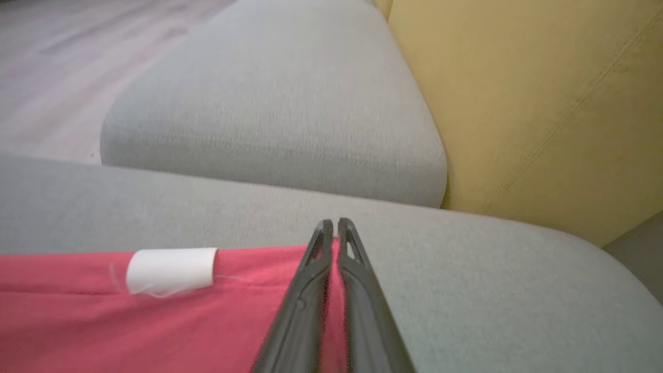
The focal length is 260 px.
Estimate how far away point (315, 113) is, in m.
0.389
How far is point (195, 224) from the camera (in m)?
0.210
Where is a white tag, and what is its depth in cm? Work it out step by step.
Location: (171, 272)
Opposite edges: (126, 274), (212, 272)
Size in pixels = √((212 - 126)² + (274 - 272)²) = 86 px
Real size ≈ 5.3 cm
Depth = focal length × real size / size in pixels = 260 × 5.3 / 86 = 16.0 cm
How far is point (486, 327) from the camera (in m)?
0.186
